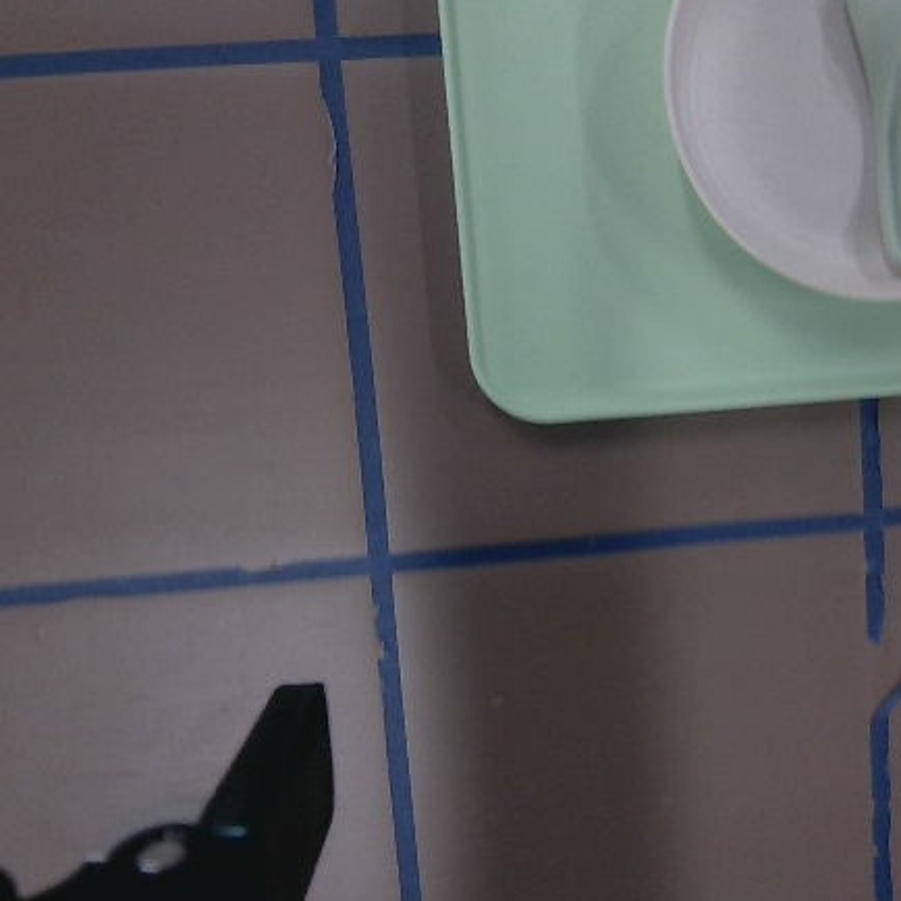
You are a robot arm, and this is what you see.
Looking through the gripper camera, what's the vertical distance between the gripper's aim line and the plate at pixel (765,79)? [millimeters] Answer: up 154 mm
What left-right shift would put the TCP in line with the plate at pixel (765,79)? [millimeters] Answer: right 79 mm
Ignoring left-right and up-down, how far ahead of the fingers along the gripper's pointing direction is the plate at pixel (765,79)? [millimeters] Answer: 317 mm
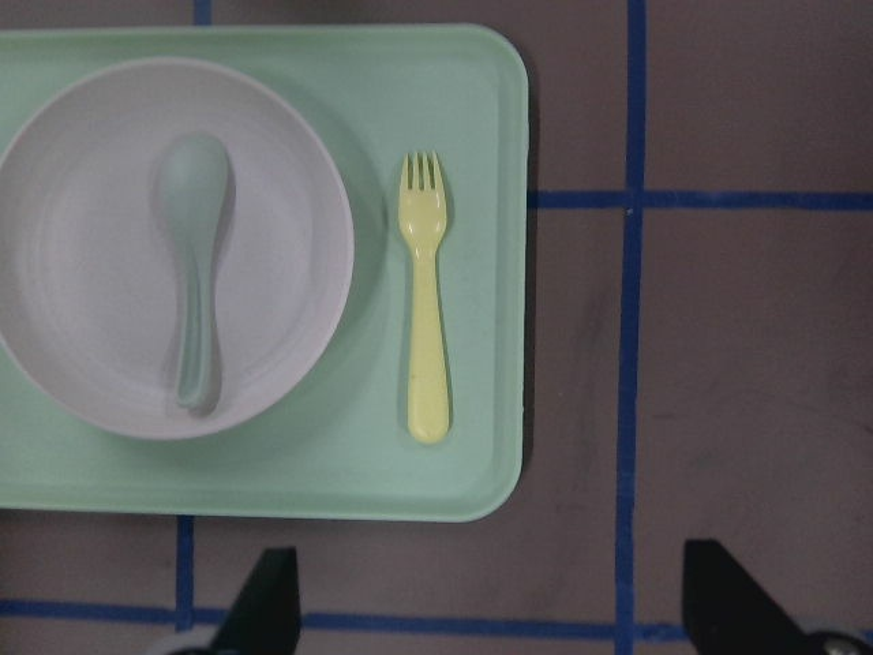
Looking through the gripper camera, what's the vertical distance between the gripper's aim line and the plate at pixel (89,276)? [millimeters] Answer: up 67 mm
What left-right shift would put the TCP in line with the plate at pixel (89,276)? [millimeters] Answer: left 206 mm
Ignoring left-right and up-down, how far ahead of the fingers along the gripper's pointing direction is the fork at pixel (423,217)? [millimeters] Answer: 189 mm
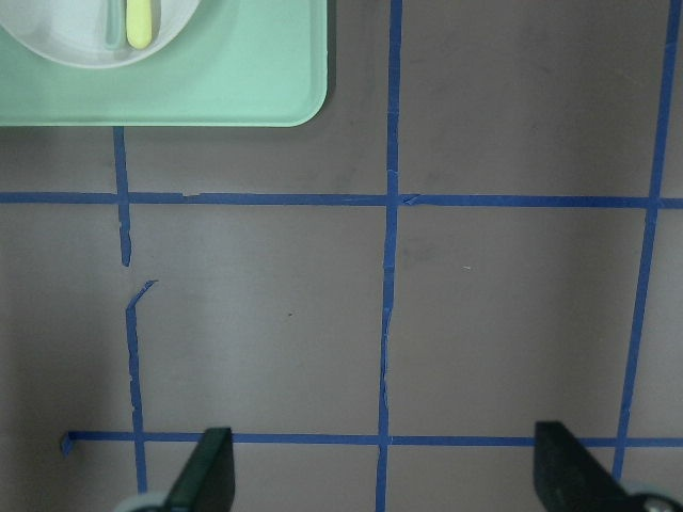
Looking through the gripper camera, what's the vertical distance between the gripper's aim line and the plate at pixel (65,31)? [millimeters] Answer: up 222 mm
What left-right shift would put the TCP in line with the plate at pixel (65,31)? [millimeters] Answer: left 250 mm
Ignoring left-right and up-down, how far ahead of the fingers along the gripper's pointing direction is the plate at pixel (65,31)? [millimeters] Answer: 279 mm
